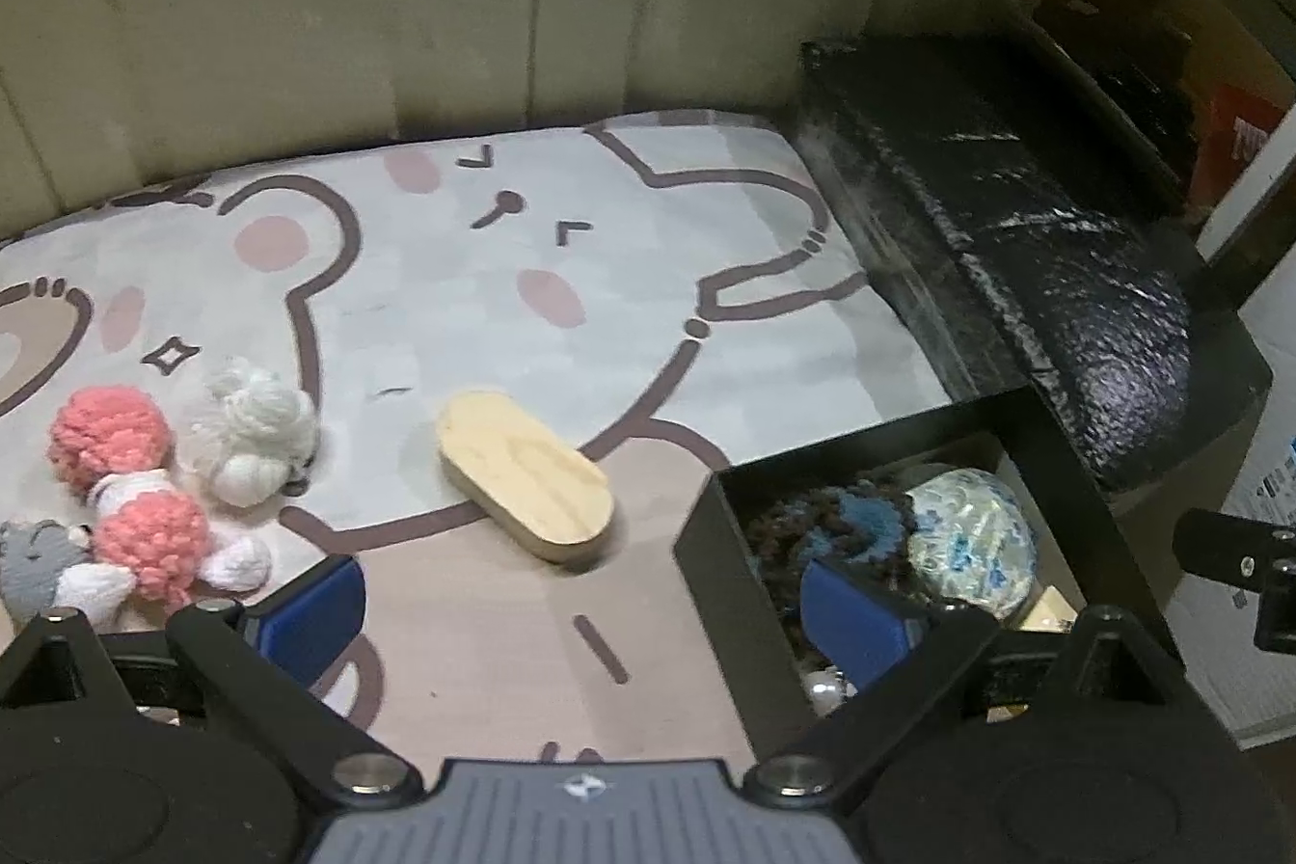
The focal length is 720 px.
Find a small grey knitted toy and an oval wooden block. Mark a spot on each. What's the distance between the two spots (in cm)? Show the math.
Small grey knitted toy: pixel (30, 556), depth ≈ 24.4 cm
Oval wooden block: pixel (526, 479), depth ≈ 30.7 cm
Offset across the image ≈ 23.5 cm
Depth offset = 30.7 − 24.4 = 6.3 cm
Straight-line distance = √(offset across the image² + depth offset²) = √(23.5² + 6.3²) = 24.3 cm
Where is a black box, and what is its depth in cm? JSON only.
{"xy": [706, 559], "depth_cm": 28.4}
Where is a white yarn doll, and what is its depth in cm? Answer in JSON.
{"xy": [252, 435], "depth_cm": 29.5}
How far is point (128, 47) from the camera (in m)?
0.305
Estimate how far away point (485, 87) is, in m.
0.442
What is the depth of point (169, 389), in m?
0.329
